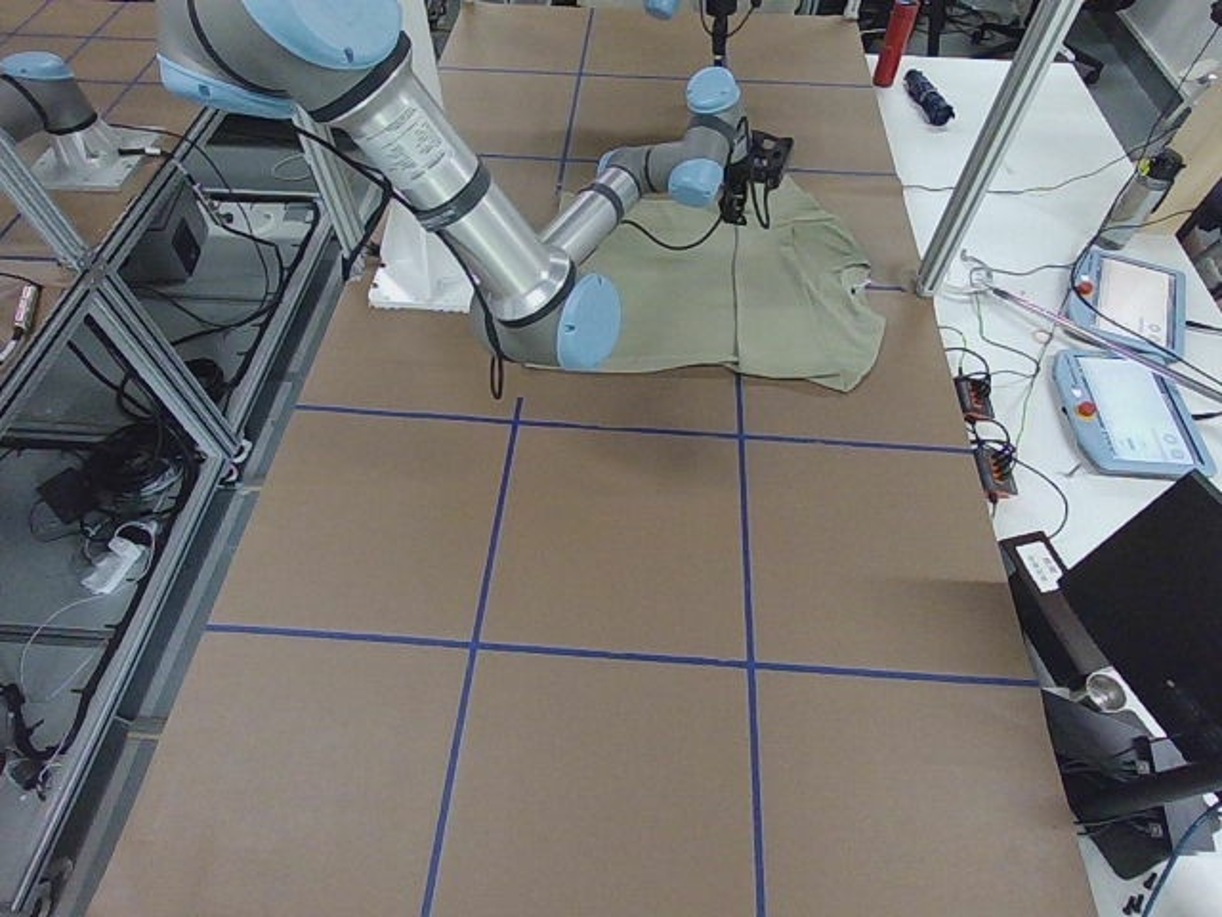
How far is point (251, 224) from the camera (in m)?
2.67
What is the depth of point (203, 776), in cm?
92.2
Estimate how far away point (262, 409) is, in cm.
228.7
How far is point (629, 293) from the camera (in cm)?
144.5
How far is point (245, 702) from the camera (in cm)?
97.9
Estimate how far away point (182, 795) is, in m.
0.91
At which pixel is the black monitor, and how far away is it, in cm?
(1152, 598), 86.5 cm
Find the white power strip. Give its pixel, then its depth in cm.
(123, 554), 183.9 cm
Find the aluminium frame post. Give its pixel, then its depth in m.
(1041, 42), 1.027 m
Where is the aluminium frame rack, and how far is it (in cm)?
(142, 413), 209.7 cm
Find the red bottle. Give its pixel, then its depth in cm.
(898, 31), 197.9 cm
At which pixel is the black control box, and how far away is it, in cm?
(170, 245), 238.9 cm
